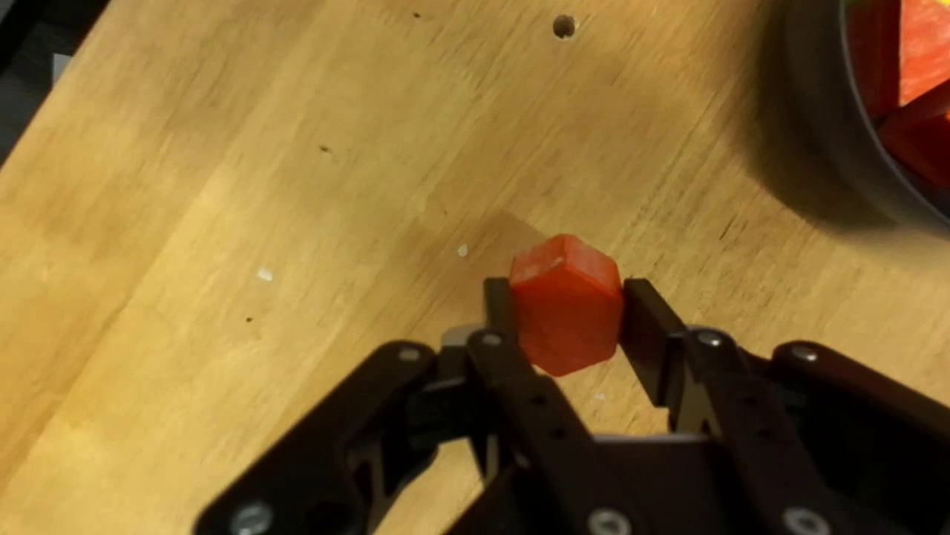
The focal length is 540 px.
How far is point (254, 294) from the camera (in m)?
0.225
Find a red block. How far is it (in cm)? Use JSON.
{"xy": [566, 328], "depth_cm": 16.9}
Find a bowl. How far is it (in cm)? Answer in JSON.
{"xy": [826, 126], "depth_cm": 19.5}
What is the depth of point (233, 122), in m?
0.219
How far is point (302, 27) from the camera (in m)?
0.219
